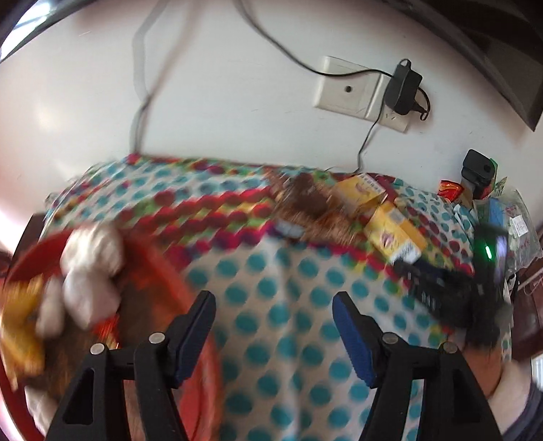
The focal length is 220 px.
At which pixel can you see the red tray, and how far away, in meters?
(162, 274), 0.200 meters

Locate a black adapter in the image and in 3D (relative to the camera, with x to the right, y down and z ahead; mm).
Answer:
[403, 87], at (175, -183, 218)

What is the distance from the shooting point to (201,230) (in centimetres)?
26.4

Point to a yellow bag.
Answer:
(19, 327)

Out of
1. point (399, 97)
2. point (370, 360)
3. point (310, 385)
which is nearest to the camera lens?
point (370, 360)

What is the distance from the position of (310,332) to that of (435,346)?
18.5 centimetres

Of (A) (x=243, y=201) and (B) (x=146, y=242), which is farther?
(A) (x=243, y=201)

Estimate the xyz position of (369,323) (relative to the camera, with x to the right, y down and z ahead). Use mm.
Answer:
(41, 42, 78)

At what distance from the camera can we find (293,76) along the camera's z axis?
0.858ft

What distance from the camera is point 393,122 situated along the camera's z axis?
0.996 feet

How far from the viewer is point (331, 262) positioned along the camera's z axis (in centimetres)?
26.2

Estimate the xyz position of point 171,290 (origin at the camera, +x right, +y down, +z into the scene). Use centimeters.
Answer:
(-10.3, 7.0, 20.2)

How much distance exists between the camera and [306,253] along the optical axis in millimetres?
266

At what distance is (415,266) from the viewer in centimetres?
23.5

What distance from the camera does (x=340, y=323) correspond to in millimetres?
94

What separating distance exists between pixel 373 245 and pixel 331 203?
11.1cm

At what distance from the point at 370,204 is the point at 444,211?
9.55 inches

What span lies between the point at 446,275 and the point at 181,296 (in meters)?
0.316

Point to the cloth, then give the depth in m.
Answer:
[277,274], 0.227 m

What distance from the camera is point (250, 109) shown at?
0.299 meters

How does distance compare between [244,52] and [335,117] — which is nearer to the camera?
[244,52]

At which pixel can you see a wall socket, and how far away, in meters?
[349, 90], 0.268 meters
